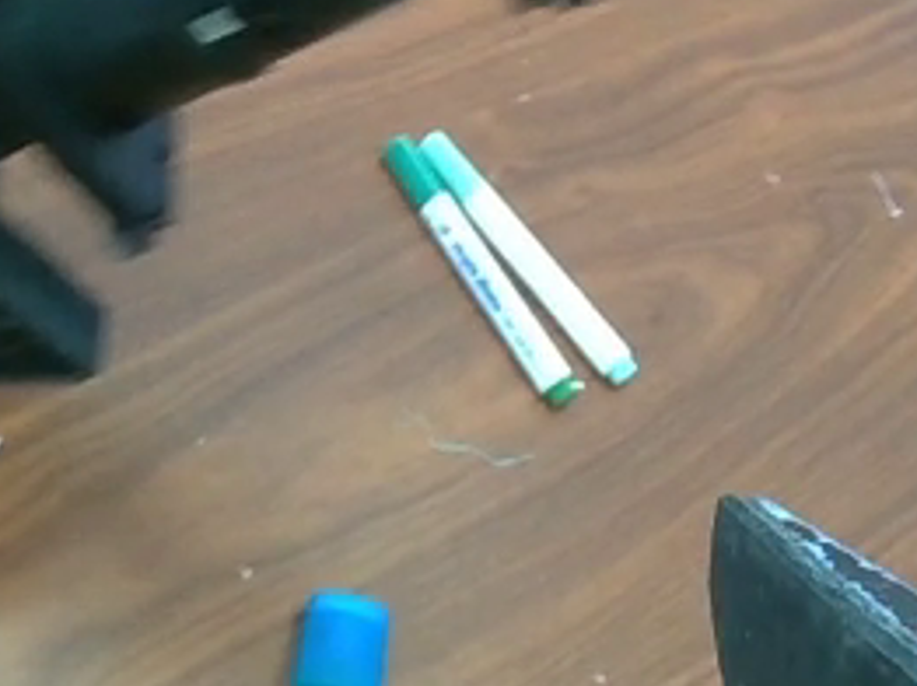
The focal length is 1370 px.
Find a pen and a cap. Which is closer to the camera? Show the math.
Pen: at (488, 285), depth ≈ 51.4 cm
Cap: at (341, 663), depth ≈ 40.6 cm
Depths: 40.6 < 51.4
Closer to the camera: cap
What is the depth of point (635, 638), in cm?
45.8
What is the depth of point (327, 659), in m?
0.406
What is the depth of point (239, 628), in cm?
41.6
